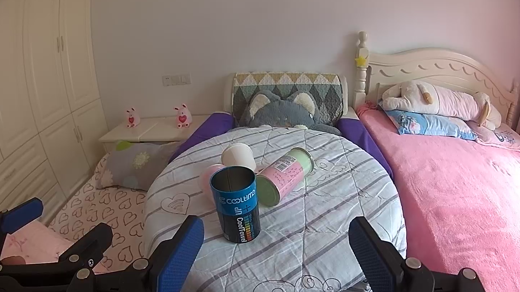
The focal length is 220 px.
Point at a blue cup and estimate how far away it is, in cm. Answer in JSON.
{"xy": [230, 196], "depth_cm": 28.5}
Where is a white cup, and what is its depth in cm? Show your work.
Position in the image: (238, 154)
Edge pixels: (222, 152), (254, 158)
Apparent span = √((254 - 222)² + (158 - 152)²) = 33 px
Physical span ≈ 7.0 cm
Depth = focal length × physical span / apparent span = 220 × 7.0 / 33 = 46.7 cm
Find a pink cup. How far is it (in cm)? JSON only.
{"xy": [202, 182], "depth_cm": 40.7}
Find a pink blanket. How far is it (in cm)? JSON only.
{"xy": [455, 229], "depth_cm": 48.7}
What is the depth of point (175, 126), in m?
1.449
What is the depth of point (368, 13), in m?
1.103
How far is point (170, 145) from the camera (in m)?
1.220
